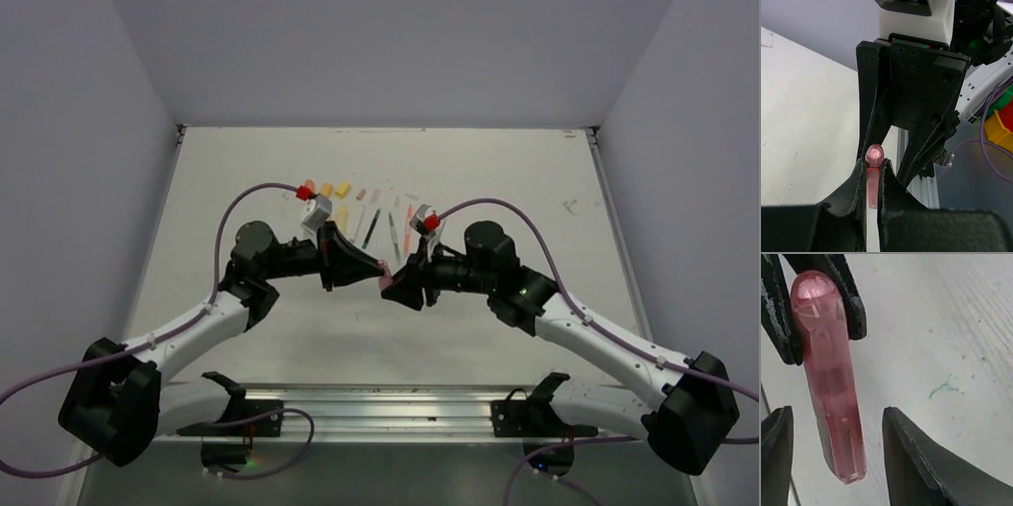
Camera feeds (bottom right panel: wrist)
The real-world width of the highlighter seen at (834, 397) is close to 1.2 cm.
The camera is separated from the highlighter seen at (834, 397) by 11.6 cm.
